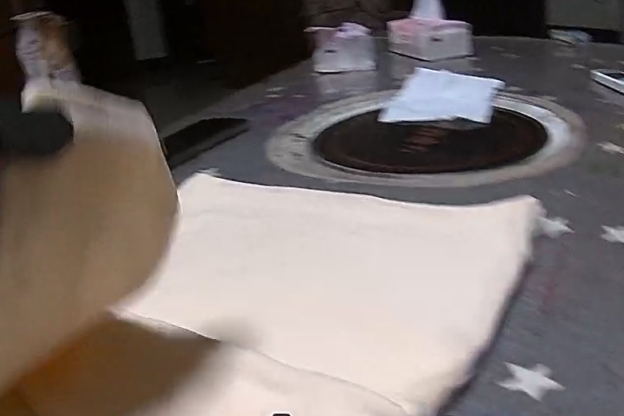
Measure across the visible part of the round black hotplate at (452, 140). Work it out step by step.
Physical size ~ 22.8 cm
Edges: (313, 145), (547, 137)
Size in the image = sqrt((547 - 313)**2 + (145 - 137)**2) = 234 px
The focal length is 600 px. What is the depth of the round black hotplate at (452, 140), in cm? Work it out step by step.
Distance = focal length * physical size / size in the image = 600 * 22.8 / 234 = 58.5 cm
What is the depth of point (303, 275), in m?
0.345
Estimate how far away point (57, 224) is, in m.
0.182
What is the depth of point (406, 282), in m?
0.326
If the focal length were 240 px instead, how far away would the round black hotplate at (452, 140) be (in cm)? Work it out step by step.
Distance = focal length * physical size / size in the image = 240 * 22.8 / 234 = 23.4 cm
